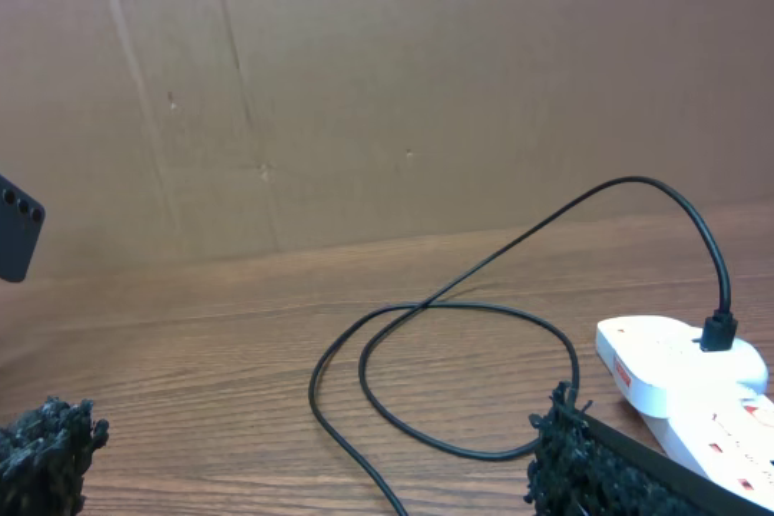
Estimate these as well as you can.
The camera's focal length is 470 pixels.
> Suppose a hand presses on the camera-view right side of the black plug and shoves it sideways; will the black plug go toward the gripper or away from the gripper?
(1) away from the gripper
(2) toward the gripper
2
> To close the sideways distance to the white adapter, should the arm shift right or left as seen by the wrist camera?
(1) left
(2) right
2
> If the gripper is at the image centre, which way, right or left, must it move in the image to reach the white adapter?
(1) left
(2) right
2
